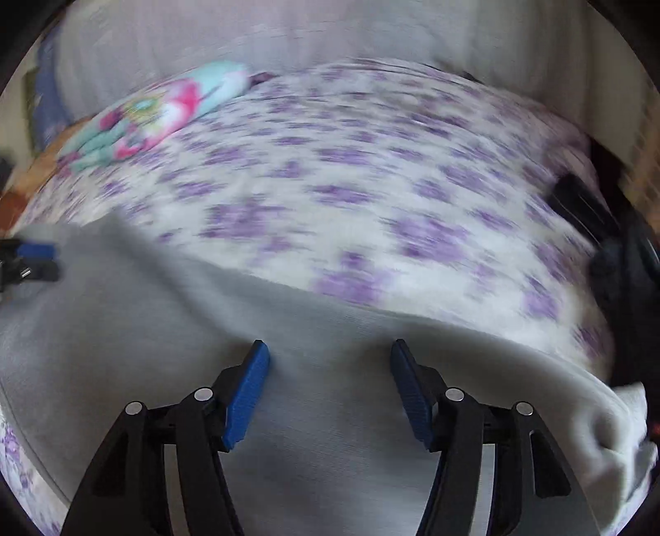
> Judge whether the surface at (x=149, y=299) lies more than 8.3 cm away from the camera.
Yes
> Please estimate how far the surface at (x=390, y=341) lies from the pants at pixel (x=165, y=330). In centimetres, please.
11.9 cm
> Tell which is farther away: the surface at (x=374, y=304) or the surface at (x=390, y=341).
The surface at (x=374, y=304)
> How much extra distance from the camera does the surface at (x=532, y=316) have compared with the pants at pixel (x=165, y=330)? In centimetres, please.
2.5 cm
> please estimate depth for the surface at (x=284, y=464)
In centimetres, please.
8.4 cm
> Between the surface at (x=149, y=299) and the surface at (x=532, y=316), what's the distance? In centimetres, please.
25.8 cm
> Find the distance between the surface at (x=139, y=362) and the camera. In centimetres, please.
10.2 cm
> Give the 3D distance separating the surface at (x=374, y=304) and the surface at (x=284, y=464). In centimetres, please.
9.4 cm
